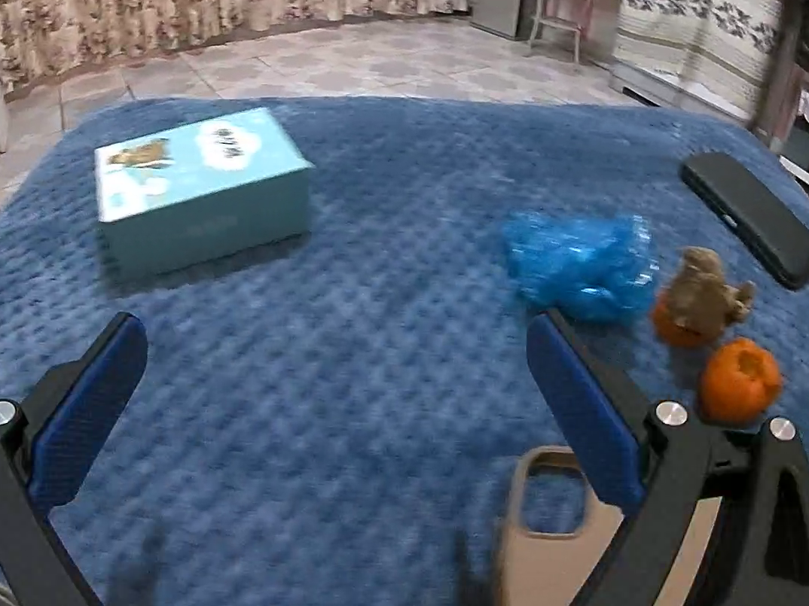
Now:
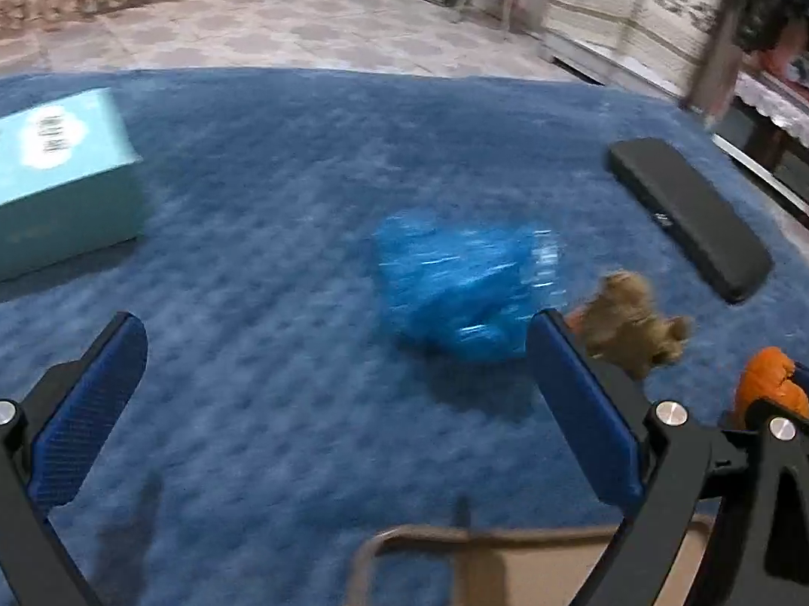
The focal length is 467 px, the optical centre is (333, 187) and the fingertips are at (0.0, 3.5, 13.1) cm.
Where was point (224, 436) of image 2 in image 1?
[395, 387]
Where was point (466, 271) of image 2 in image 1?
[583, 246]
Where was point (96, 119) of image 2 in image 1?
[269, 132]
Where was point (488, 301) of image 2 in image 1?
[601, 268]
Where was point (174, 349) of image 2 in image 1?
[349, 320]
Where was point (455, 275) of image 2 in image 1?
[574, 250]
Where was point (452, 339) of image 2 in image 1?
[576, 299]
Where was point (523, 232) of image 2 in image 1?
[622, 218]
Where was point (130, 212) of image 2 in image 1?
[301, 211]
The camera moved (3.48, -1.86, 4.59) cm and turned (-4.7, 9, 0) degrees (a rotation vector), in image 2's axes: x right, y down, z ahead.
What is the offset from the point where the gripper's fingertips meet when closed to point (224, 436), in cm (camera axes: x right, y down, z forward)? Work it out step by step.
Match in image 1: (395, 387)
Lens distortion: too large to triangulate
Estimated depth: about 14.0 cm
Right of the camera: about -3.8 cm
Down from the camera: about 8.6 cm
From the fingertips = (right, down, depth) - fingertips = (-3.8, 8.6, 14.0) - (0.0, 3.5, 13.1) = (-3.8, 5.1, 0.9) cm
Between the fingers? no
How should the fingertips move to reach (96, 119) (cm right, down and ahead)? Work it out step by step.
Match in image 1: (269, 132)
Lens distortion: too large to triangulate
Estimated depth: about 19.7 cm
Right of the camera: about -11.1 cm
Down from the camera: about -3.2 cm
From the fingertips = (right, down, depth) - fingertips = (-11.1, -3.2, 19.7) - (0.0, 3.5, 13.1) = (-11.1, -6.7, 6.6) cm
Between the fingers? no
